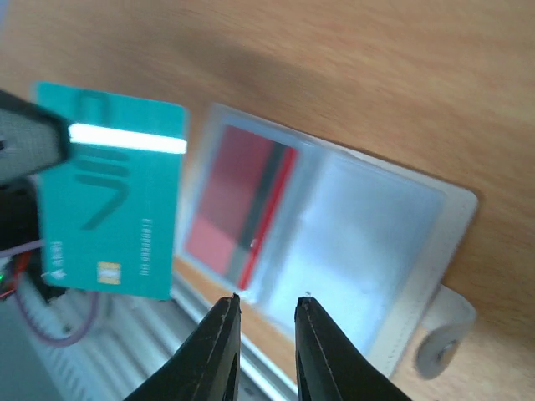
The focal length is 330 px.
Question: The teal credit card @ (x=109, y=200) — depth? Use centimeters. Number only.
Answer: 12.8

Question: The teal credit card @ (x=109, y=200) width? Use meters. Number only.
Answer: 0.053

